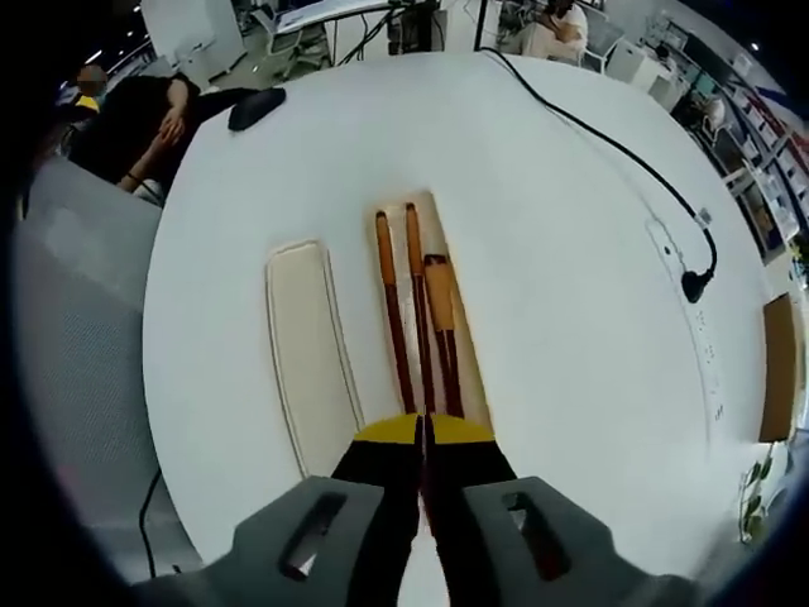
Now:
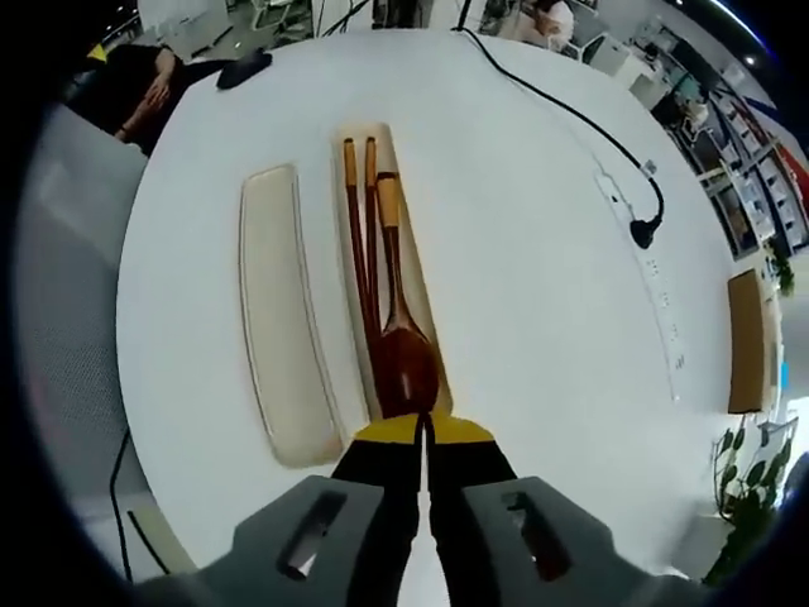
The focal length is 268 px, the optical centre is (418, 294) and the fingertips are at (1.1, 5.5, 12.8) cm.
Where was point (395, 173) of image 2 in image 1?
[444, 255]
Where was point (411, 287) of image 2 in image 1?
[470, 392]
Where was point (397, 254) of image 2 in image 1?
[455, 365]
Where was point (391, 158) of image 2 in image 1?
[437, 232]
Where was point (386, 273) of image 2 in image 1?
[443, 389]
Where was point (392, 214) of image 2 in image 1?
[446, 313]
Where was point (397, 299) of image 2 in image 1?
[456, 411]
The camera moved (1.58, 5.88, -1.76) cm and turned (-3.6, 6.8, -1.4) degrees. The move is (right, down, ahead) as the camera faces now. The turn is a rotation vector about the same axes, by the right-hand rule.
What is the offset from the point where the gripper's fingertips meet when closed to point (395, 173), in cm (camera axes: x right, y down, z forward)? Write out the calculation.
Same point in image 1: (444, 255)
Lens distortion: too large to triangulate
Depth by eye: about 19.7 cm
Right of the camera: about -1.8 cm
Down from the camera: about -9.6 cm
From the fingertips = (right, down, depth) - fingertips = (-1.8, -9.6, 19.7) - (1.1, 5.5, 12.8) = (-2.9, -15.1, 6.9) cm
Between the fingers? no
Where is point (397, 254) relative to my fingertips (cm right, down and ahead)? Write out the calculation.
Same point in image 1: (455, 365)
Lens distortion: small
Corrected for the turn = (455, 365) rotated by (3.6, -6.8, 1.4) degrees = (421, 347)
Disparity in y = 347 - 254 = 93 px
Pixels from centre = 347 - 294 = 53 px
Depth = (focal length * move down - pixels from centre * move ahead) / disparity = (268 * 5.88 - 53 * (-1.76)) / 93 = (1575.84 - (-93.28)) / 93 = 1669.12 / 93 = 17.9 cm
Right of the camera = (x - centre x) * depth / focal length = (397 - 418) * 17.9 / 268 = -1.4 cm
Down from the camera = (y - centre y) * depth / focal length = (254 - 294) * 17.9 / 268 = -2.7 cm
From the fingertips = (right, down, depth) - fingertips = (-1.4, -2.7, 17.9) - (1.1, 5.5, 12.8) = (-2.5, -8.2, 5.1) cm
Between the fingers? no
